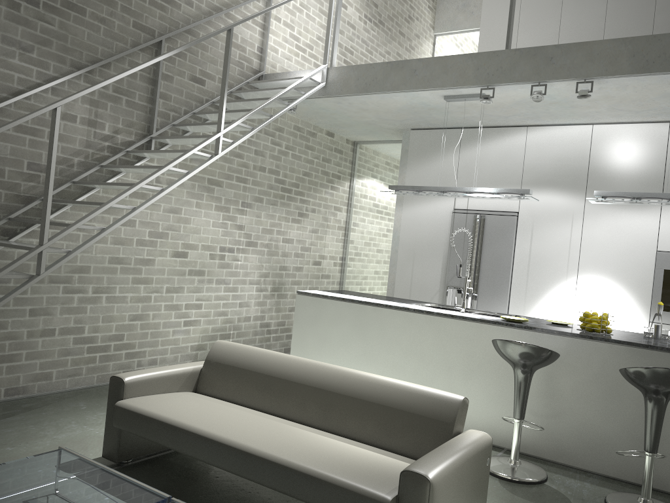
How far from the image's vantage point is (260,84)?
247 inches

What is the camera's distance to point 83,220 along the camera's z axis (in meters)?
3.87

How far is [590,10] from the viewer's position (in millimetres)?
8136

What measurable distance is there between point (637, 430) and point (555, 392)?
0.58 metres

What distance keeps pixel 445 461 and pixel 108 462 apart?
210cm

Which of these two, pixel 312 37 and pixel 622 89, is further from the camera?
pixel 312 37

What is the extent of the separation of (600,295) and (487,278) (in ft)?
3.85

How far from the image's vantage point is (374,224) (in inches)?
320

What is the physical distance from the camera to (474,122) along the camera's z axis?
6.54 metres

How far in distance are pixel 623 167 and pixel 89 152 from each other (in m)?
5.08

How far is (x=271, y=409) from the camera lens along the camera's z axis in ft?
11.6

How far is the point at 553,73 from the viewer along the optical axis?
484 cm

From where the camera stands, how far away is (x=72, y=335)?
4887 millimetres

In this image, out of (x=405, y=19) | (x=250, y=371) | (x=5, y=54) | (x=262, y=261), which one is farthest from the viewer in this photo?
(x=405, y=19)

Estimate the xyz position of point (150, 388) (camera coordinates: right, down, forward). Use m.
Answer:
(-1.14, 0.84, 3.57)

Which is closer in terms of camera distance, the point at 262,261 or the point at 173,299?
the point at 173,299

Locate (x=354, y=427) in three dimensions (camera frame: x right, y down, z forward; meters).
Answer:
(0.11, 0.98, 3.22)

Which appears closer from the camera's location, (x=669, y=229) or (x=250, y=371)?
(x=250, y=371)

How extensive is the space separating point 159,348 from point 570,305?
4218mm

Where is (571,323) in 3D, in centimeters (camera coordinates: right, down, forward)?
(199, 61, 488)

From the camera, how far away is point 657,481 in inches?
155

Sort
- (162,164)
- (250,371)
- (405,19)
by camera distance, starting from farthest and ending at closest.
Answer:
(405,19)
(162,164)
(250,371)

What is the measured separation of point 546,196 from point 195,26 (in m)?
4.04
